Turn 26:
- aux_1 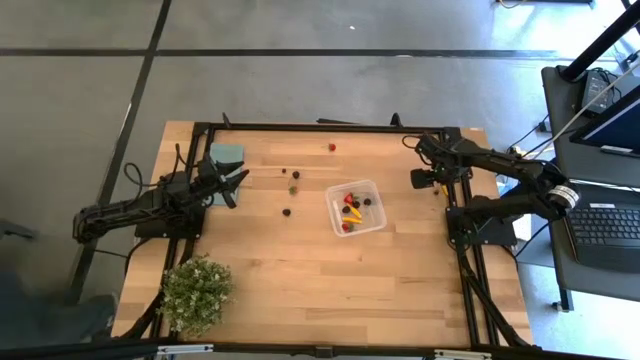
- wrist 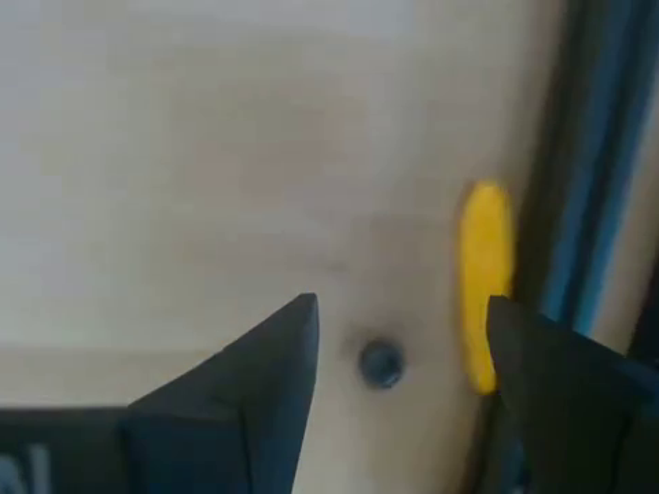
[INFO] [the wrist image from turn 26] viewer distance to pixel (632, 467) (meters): 0.06
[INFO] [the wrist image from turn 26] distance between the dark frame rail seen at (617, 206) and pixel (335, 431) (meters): 0.12
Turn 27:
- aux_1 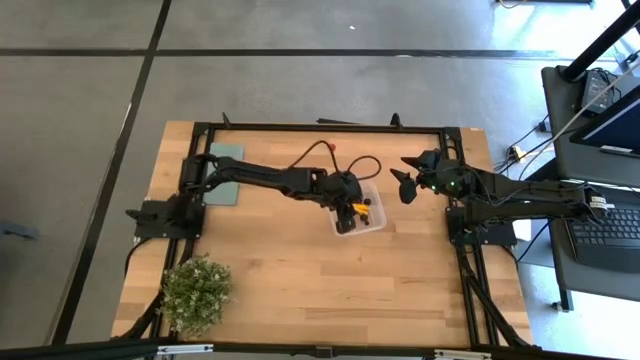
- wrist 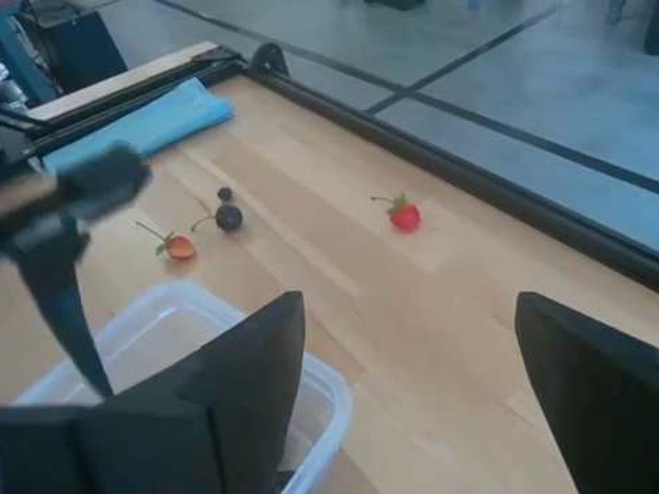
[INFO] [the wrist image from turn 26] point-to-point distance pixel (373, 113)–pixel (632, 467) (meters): 0.11
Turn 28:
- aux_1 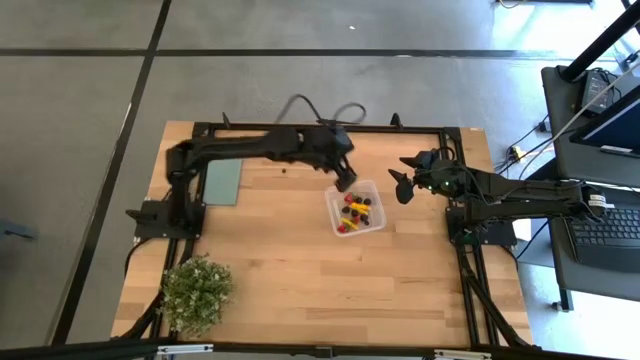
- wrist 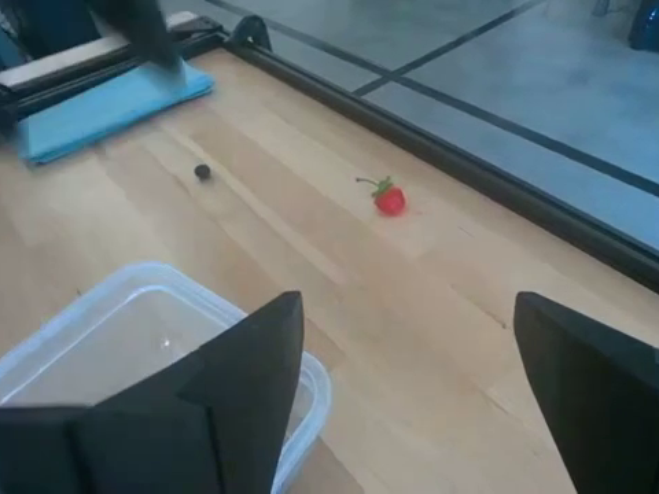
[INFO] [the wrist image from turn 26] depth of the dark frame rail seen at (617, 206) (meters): 0.14
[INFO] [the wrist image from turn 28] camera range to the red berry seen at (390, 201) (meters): 0.41
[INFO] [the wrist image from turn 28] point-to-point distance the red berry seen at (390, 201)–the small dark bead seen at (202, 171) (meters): 0.20
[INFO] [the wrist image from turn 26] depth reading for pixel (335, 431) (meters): 0.16
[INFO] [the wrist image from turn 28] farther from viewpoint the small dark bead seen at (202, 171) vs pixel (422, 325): small dark bead seen at (202, 171)
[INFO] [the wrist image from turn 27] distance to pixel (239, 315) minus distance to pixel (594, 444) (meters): 0.23
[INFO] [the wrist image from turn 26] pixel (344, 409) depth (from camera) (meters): 0.16
